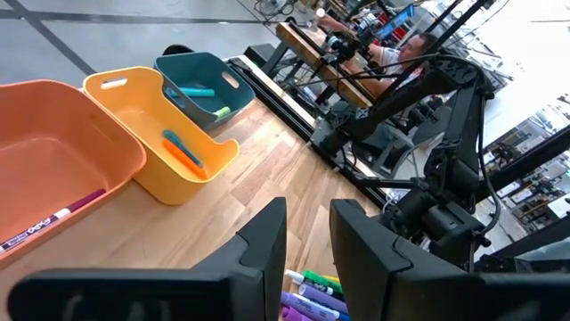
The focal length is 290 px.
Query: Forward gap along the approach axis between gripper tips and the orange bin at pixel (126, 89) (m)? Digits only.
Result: 0.354
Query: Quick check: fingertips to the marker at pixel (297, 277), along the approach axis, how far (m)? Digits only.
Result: 0.270
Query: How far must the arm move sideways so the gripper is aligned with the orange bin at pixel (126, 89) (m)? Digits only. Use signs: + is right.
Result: -0.258
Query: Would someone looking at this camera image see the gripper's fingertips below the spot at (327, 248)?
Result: no
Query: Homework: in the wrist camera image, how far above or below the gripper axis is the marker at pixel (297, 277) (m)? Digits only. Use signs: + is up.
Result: -0.270
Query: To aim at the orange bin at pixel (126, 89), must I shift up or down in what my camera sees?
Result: up
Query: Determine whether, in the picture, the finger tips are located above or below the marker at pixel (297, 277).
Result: above
